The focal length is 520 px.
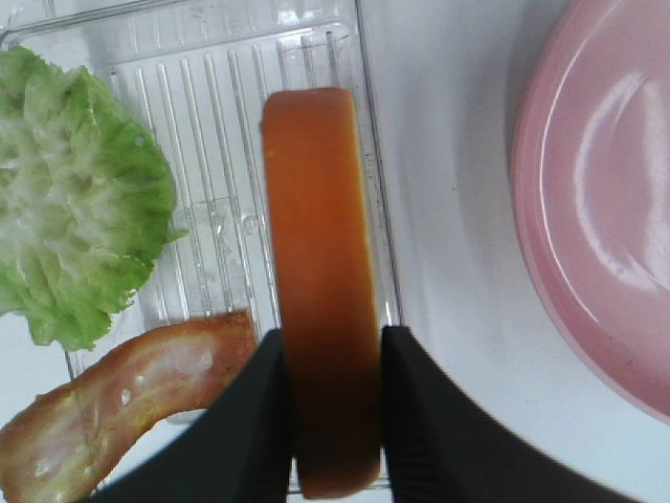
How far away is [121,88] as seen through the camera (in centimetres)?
23.6

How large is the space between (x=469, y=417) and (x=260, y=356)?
41mm

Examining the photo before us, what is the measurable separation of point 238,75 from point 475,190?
11.6 centimetres

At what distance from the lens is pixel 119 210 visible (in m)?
0.227

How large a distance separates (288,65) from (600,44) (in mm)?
125

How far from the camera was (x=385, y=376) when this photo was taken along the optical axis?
10.4cm

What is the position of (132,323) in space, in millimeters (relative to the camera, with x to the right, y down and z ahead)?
(-97, 46, 252)

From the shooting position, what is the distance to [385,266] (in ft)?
0.762

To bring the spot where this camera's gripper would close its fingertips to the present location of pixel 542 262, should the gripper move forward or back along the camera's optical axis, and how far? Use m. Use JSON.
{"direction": "forward", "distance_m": 0.086}

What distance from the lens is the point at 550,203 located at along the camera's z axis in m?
0.209

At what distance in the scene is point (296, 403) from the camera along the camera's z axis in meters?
0.098

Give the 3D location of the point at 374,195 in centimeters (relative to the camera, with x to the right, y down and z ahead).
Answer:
(1.8, -1.5, 22.9)

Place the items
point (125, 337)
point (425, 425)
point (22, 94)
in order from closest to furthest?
point (425, 425), point (22, 94), point (125, 337)

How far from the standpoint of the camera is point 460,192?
0.226 m

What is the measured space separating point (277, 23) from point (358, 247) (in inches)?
6.36

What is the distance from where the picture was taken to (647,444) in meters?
0.231

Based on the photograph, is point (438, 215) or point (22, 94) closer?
point (22, 94)

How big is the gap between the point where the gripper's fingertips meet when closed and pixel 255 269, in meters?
0.126

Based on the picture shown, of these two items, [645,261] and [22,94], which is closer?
[22,94]

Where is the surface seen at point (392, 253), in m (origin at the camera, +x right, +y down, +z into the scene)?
(0.027, 0.011, 0.231)

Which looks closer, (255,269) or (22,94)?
(22,94)

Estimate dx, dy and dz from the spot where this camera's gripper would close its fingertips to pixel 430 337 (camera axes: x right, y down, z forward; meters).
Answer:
(0.045, 0.018, 0.115)

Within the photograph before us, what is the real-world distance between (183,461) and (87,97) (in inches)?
7.43

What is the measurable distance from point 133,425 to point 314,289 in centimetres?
17.6

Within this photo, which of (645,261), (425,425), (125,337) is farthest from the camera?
(125,337)

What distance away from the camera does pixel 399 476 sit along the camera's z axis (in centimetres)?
9.9

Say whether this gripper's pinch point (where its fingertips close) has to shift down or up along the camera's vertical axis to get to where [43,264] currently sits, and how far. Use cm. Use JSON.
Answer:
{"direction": "up", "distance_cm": 1.9}
